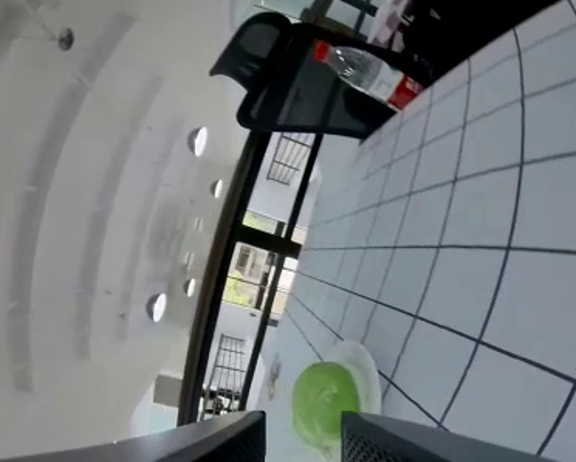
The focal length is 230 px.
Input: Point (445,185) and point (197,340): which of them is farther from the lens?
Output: Point (197,340)
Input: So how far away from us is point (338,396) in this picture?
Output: About 18.4 centimetres
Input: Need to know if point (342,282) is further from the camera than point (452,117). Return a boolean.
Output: True
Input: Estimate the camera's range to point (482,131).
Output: About 17.9 centimetres
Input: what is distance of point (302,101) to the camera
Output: About 65.8 centimetres
